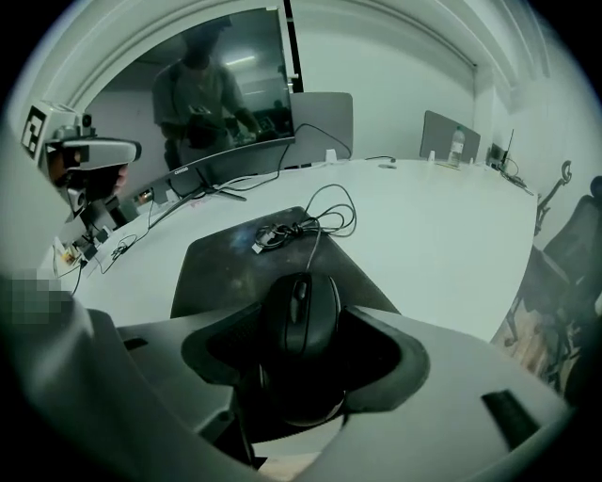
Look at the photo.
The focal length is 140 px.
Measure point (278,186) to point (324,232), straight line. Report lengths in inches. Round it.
9 in

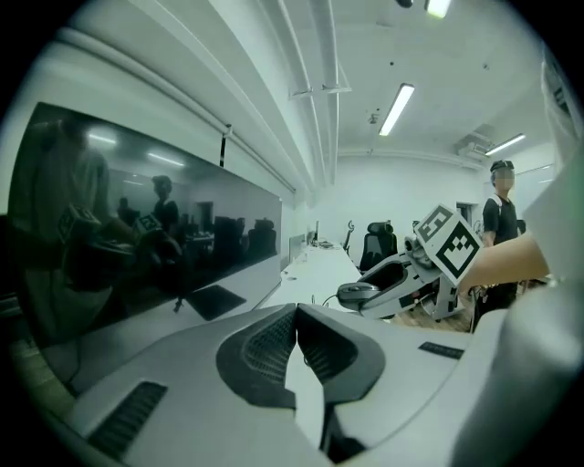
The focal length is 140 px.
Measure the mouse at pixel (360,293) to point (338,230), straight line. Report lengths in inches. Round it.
119 in

